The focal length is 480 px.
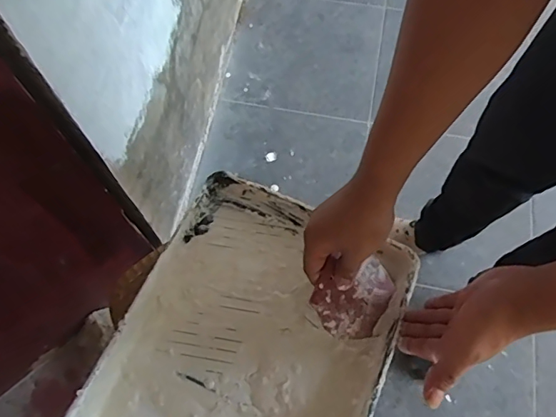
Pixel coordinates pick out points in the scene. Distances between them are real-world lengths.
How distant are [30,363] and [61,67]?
2.198 feet

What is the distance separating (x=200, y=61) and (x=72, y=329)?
24.62 inches

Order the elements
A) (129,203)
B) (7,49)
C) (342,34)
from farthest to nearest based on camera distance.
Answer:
(342,34) → (129,203) → (7,49)

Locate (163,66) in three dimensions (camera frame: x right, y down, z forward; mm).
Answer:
(-199, -246, 827)

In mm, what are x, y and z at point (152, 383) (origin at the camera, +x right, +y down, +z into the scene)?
(-139, 194, 528)

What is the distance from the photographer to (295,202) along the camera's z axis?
0.59m

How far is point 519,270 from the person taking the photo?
0.41m

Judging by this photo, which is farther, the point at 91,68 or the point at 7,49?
the point at 91,68

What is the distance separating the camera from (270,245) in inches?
22.88

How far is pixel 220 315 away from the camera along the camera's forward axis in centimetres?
55.6

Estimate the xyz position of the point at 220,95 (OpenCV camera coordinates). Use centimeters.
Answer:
(-14.6, -28.6, 120.3)

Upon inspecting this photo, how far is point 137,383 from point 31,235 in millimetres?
301

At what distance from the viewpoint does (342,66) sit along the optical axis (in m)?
1.27

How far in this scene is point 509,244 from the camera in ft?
3.43

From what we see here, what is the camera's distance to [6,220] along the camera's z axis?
633mm

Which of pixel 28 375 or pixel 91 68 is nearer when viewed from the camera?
pixel 91 68

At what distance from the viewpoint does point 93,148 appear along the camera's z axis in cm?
67.3

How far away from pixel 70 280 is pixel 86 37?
1.469ft

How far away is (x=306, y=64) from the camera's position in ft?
4.14

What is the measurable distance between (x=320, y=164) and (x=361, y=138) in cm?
11.8

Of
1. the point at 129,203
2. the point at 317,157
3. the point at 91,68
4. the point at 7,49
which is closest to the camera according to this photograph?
the point at 7,49

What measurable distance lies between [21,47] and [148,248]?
0.50m

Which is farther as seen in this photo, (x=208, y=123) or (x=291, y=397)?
(x=208, y=123)
